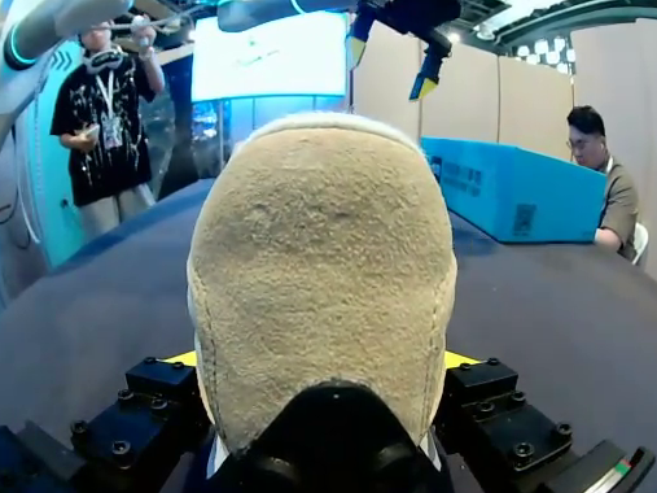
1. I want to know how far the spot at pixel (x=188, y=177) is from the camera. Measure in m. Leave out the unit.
2.02
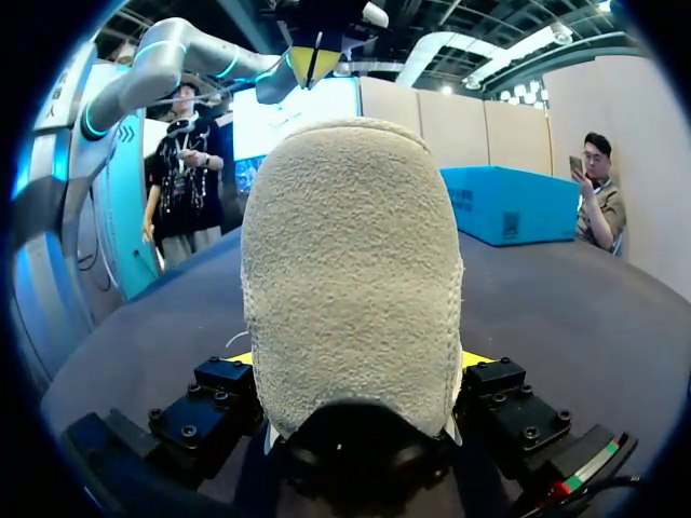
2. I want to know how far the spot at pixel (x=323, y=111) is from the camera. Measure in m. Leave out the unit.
1.49
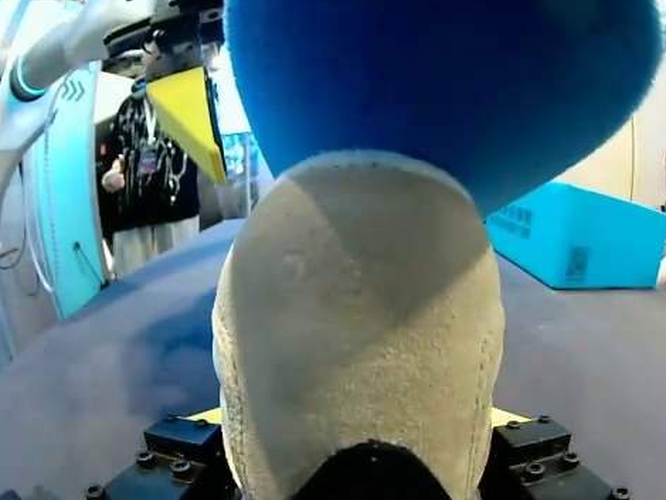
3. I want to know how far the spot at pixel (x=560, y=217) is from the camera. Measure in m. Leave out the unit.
0.30
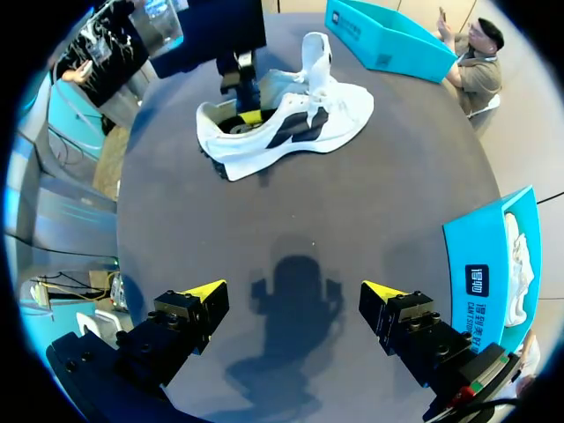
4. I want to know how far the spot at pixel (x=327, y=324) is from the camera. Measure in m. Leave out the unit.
0.24
